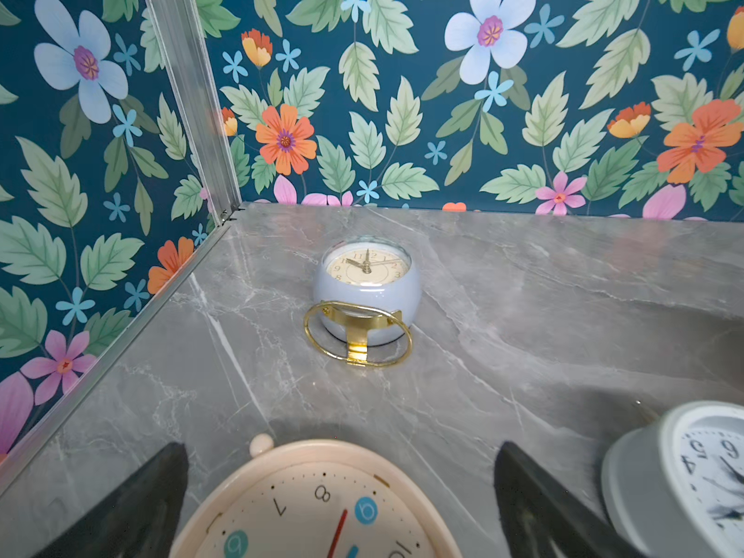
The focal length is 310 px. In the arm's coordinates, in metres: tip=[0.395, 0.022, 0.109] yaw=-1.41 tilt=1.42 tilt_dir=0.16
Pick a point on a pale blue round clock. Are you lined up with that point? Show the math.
Pale blue round clock: pixel (366, 285)
Spot straight below the gripper: (350, 548)
Gap right in the image ≈ 0.016 m
Gap up in the image ≈ 0.142 m
Image right, in the arm's axes = (cos(yaw), sin(yaw)) = (cos(-1.41), sin(-1.41)) = (0.160, -0.987)
Image up, in the arm's axes = (-sin(yaw), cos(yaw)) = (0.987, 0.160)
Move = gap right · image right + gap up · image up = 0.016 · (0.160, -0.987) + 0.142 · (0.987, 0.160) = (0.143, 0.007) m
Target = tip + move = (0.395, 0.022) + (0.143, 0.007) = (0.538, 0.029) m
Length of the move = √(0.143² + 0.007²) = 0.143 m
Lined up (within 0.02 m)? 0.143 ≥ 0.02, so no
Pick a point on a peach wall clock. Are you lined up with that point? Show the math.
Peach wall clock: pixel (315, 497)
Spot straight below the gripper: (350, 548)
Gap right in the image ≈ -0.017 m
Gap up in the image ≈ 0.019 m
Image right, in the arm's axes = (cos(yaw), sin(yaw)) = (cos(-1.41), sin(-1.41)) = (0.160, -0.987)
Image up, in the arm's axes = (-sin(yaw), cos(yaw)) = (0.987, 0.160)
Move = gap right · image right + gap up · image up = -0.017 · (0.160, -0.987) + 0.019 · (0.987, 0.160) = (0.016, 0.020) m
Target = tip + move = (0.395, 0.022) + (0.016, 0.020) = (0.411, 0.042) m
Length of the move = √(0.016² + 0.020²) = 0.026 m
Lined up (within 0.02 m)? 0.026 ≥ 0.02, so no
